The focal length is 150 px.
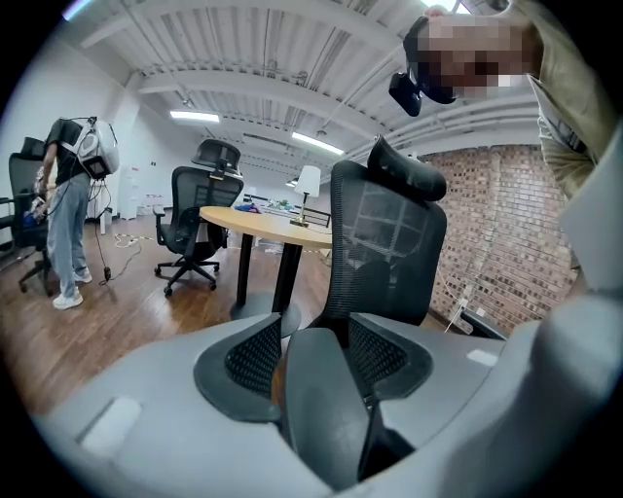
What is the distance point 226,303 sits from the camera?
1015 mm

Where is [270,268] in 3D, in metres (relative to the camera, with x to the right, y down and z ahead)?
(-0.564, 0.322, 1.868)

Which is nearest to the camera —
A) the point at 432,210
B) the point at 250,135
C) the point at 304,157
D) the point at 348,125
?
the point at 432,210

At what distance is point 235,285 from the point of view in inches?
50.79

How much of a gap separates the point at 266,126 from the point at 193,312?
447.8 centimetres

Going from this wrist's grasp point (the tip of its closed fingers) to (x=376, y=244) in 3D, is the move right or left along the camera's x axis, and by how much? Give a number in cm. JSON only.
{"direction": "right", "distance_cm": 17.4}

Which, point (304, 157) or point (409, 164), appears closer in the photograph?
point (409, 164)

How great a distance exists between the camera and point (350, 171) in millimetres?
374

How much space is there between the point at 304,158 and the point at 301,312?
479.1 cm

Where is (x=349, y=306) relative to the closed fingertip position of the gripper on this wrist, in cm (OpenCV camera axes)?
(9.4, 12.0, 27.2)

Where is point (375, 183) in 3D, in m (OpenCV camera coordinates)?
(0.187, -0.185, 0.403)

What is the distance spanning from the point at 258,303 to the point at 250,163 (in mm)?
4968

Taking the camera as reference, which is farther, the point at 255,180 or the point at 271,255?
the point at 255,180

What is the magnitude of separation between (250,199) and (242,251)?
2.60 m

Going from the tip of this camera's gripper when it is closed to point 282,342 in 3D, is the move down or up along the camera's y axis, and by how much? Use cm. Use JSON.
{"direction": "down", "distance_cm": 58.2}

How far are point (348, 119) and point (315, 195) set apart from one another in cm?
234.8

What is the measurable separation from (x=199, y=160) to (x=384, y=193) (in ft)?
3.20

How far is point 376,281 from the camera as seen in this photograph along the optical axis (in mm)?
402

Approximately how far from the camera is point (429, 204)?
457mm

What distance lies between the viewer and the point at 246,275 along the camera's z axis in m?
1.03

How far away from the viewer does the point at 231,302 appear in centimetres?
105.6

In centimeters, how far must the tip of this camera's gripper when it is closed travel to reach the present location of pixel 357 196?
35.5

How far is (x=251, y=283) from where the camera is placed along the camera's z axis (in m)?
1.41

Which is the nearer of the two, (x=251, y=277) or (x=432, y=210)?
(x=432, y=210)

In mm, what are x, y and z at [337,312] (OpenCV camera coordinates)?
(66, 187, 377)

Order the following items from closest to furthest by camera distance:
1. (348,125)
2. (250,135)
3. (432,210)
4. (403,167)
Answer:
(403,167)
(432,210)
(348,125)
(250,135)

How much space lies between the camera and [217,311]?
0.91 metres
